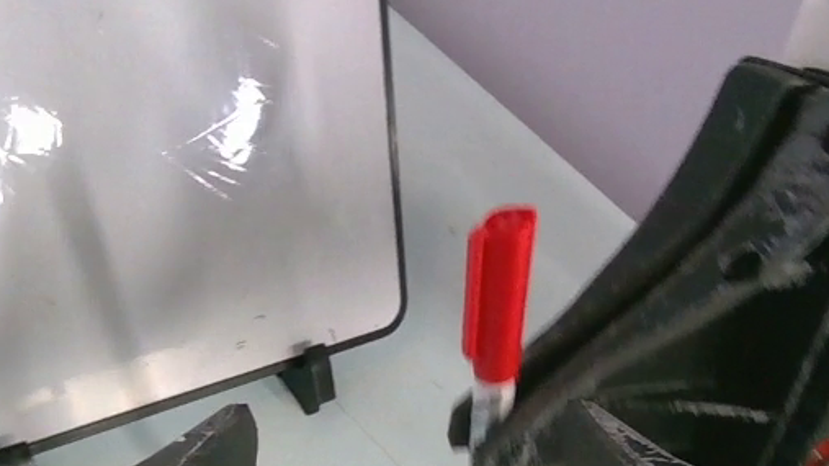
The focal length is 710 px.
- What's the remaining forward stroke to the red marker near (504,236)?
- 3.0 cm
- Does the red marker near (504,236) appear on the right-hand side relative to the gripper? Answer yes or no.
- yes
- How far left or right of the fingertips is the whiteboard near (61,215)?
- 14.1 cm to the left
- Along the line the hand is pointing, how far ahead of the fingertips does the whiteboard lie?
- 13.7 cm
